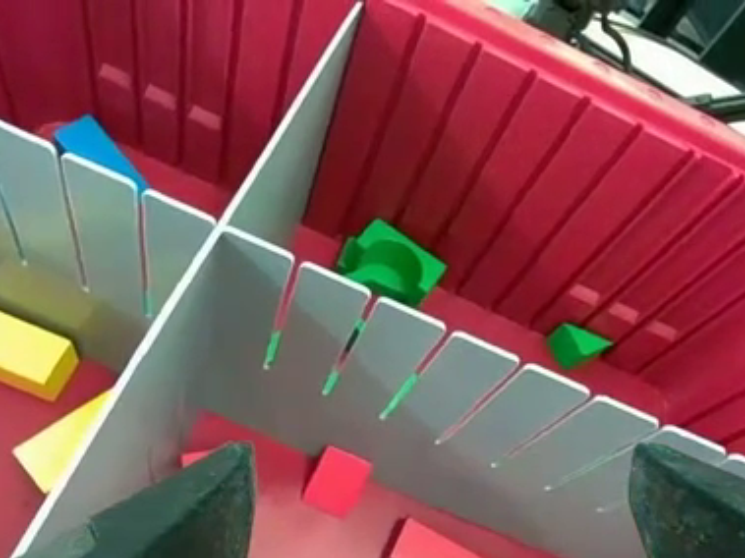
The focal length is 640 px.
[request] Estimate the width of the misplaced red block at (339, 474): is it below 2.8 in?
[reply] Yes.
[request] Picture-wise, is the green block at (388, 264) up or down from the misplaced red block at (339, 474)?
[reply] Up.
